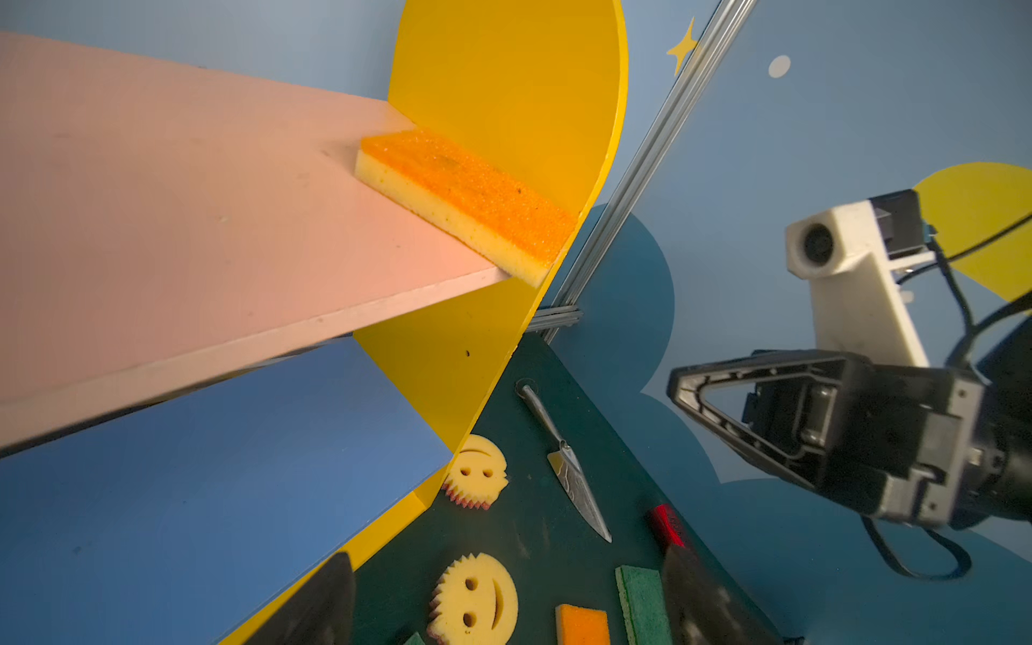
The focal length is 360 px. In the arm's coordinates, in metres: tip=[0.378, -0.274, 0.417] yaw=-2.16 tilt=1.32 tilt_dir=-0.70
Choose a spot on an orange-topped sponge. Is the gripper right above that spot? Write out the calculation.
Orange-topped sponge: at (417, 166)
Going straight down, the gripper lands at: (501, 572)
Error right in the picture ≈ -0.058 m
Error up in the picture ≈ 0.169 m
Picture right, in the arm's axes = (cos(yaw), sin(yaw)) = (cos(-2.16), sin(-2.16)) = (-0.556, -0.831)
Picture up, in the arm's axes = (-sin(yaw), cos(yaw)) = (0.831, -0.556)
Move = error right × picture right + error up × picture up = -0.058 × (-0.556, -0.831) + 0.169 × (0.831, -0.556) = (0.173, -0.046) m
Goal = tip + move = (0.378, -0.274) + (0.173, -0.046) = (0.551, -0.320) m
Distance to move = √(0.173² + (-0.046)²) = 0.179 m
Lined up (within 0.02 m)? 0.179 ≥ 0.02, so no
